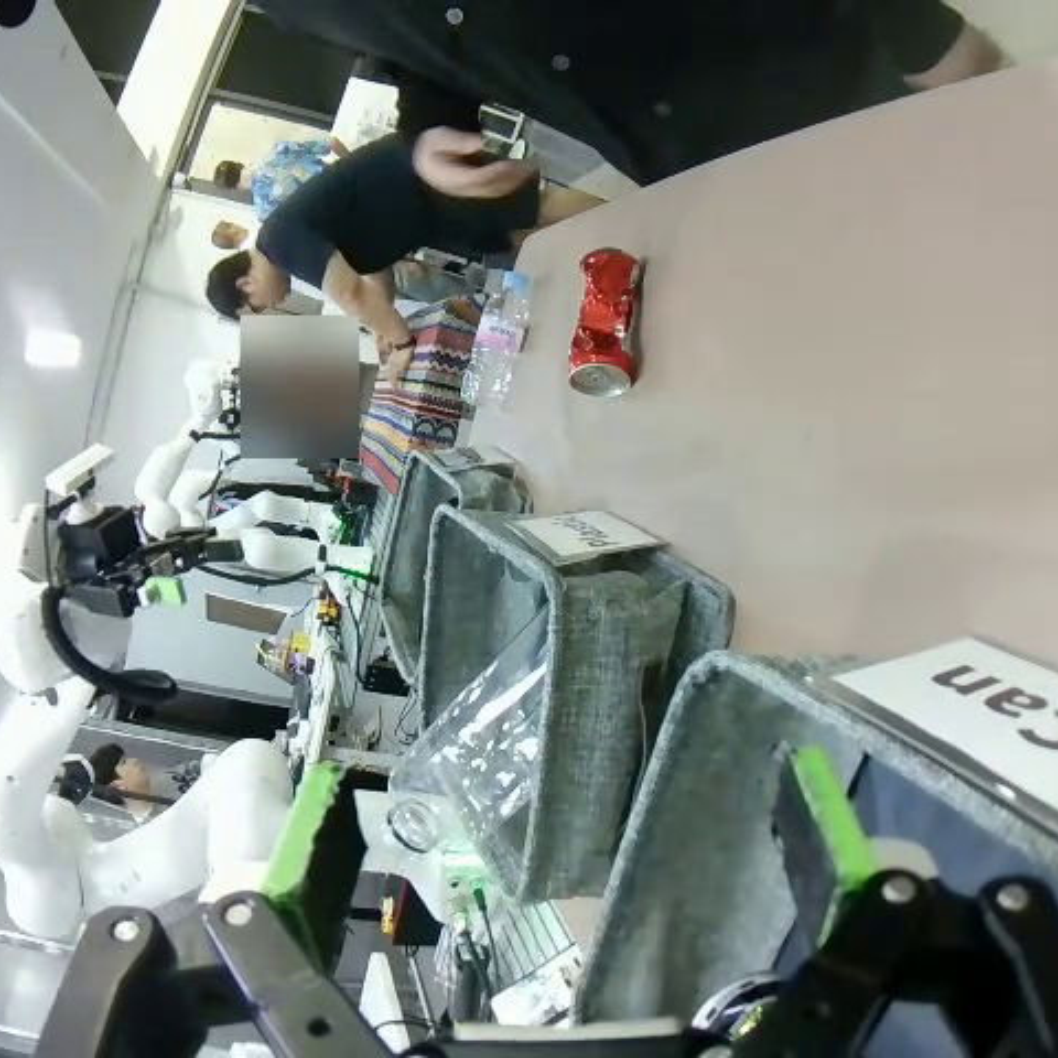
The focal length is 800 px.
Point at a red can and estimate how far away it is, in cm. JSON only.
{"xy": [607, 325], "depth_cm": 63.5}
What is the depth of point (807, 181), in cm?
45.2
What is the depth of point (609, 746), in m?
0.44
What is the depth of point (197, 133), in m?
4.83
